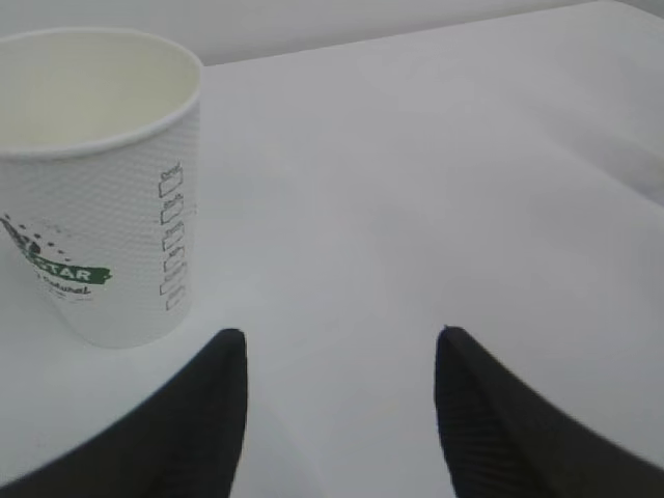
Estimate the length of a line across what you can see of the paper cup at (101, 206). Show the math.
True size ≈ 13.0 cm
Edges: (101, 30), (101, 346)
Size in the image = 346 − 30 = 316 px
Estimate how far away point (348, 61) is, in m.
0.465
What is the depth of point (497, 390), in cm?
8.6
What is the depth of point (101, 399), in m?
0.209
